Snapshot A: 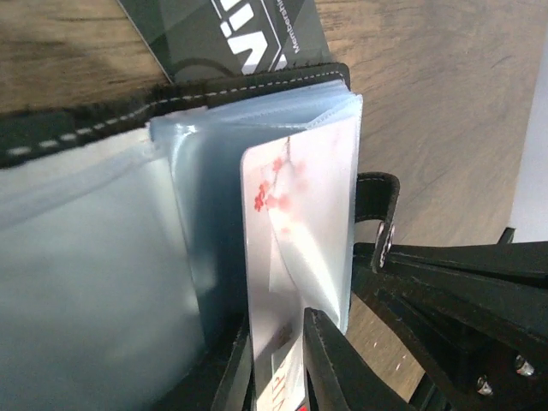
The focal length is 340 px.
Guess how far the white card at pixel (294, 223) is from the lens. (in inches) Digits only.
3.5
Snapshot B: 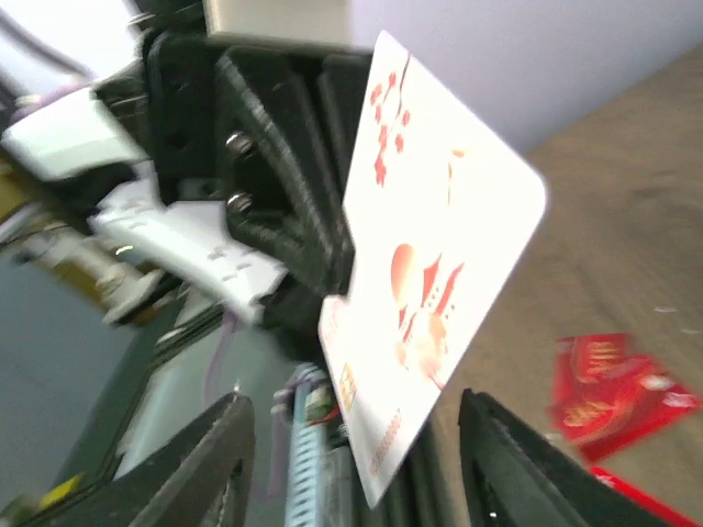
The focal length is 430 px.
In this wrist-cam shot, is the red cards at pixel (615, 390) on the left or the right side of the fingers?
right
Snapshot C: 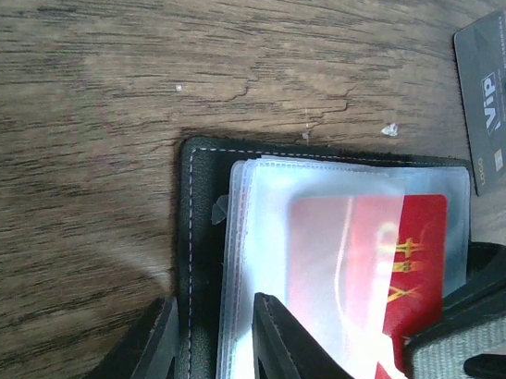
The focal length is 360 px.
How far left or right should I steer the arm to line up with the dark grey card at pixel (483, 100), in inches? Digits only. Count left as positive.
-5.4
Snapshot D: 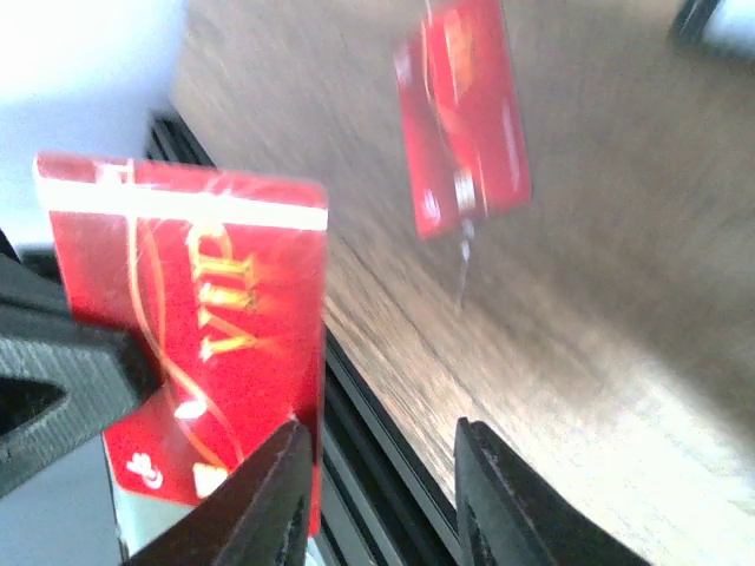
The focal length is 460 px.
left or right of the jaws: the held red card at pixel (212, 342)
left
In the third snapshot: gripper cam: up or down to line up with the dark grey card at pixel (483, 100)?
up
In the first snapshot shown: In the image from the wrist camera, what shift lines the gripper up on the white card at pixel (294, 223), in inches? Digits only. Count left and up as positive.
(-0.2, +1.2)
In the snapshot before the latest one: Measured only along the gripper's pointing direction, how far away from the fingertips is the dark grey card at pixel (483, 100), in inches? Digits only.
4.5
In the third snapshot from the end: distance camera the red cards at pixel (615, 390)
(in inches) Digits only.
12.5
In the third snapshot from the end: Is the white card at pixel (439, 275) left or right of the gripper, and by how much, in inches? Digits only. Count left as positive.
-0.5
